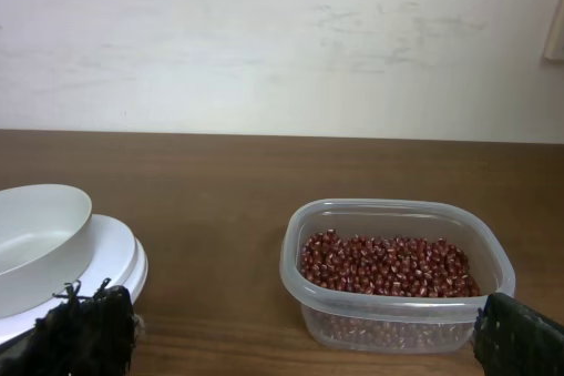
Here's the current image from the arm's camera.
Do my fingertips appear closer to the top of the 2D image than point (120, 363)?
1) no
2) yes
2
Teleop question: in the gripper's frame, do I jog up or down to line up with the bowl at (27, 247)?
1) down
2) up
1
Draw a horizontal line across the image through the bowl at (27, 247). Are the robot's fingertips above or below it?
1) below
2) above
1
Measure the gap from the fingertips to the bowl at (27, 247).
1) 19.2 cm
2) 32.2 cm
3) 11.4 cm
2
